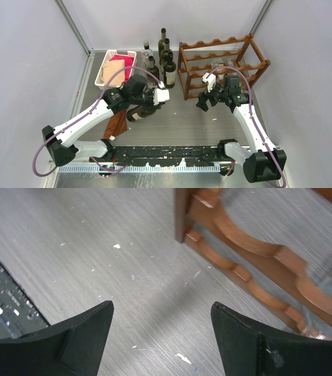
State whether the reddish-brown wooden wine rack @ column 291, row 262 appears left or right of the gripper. right
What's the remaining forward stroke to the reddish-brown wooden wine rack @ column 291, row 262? about 23 mm
